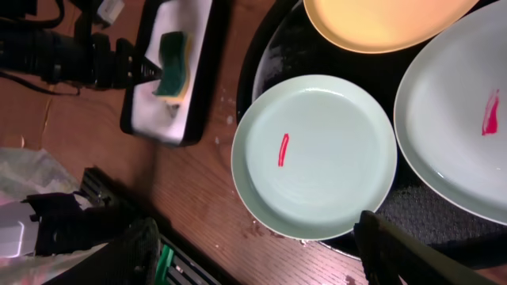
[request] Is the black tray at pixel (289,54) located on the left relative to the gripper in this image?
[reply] no
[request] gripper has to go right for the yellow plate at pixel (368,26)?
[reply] yes
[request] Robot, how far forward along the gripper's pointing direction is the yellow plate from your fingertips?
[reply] 0.235 metres forward.
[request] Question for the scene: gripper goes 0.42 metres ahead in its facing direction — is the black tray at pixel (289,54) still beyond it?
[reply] no
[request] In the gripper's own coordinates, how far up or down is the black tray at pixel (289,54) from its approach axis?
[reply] 0.035 metres up.
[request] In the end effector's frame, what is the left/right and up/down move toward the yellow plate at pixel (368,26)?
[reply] 0.127 metres right, then 0.070 metres up.
